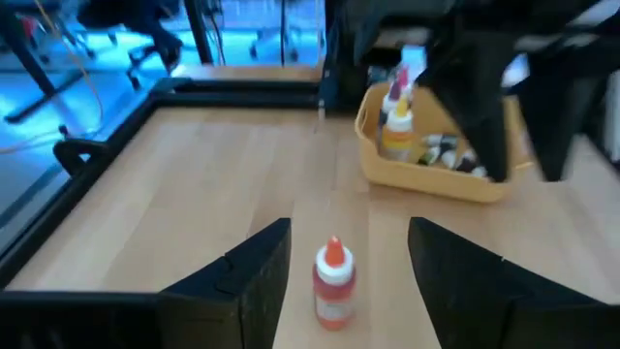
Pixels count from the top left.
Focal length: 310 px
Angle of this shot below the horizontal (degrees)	44
